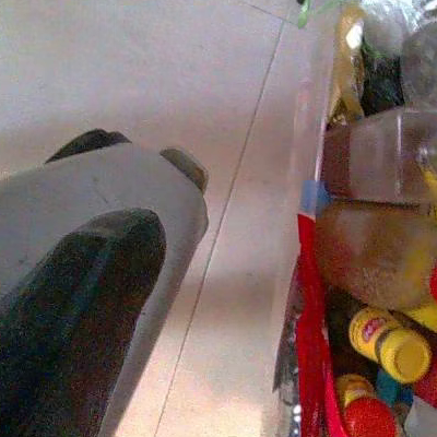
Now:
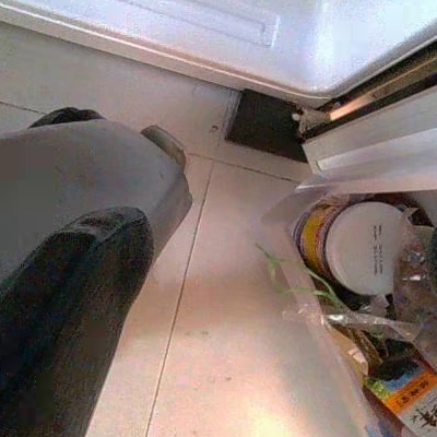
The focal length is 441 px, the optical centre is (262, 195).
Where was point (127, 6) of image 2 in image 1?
out of view
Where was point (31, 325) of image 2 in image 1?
on the gripper
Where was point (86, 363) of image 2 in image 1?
on the gripper
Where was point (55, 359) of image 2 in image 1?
on the gripper
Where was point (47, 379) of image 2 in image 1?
on the gripper
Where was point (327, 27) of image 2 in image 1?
out of view
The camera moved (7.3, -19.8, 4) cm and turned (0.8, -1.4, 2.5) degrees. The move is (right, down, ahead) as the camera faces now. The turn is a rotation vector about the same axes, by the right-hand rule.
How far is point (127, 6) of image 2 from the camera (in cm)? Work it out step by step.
Match in image 1: out of view, so can't triangulate
Estimated depth ≈ 43.1 cm
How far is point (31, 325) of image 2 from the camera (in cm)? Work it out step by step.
Match in image 1: it moves with the camera, so can't triangulate
Estimated depth ≈ 6.0 cm
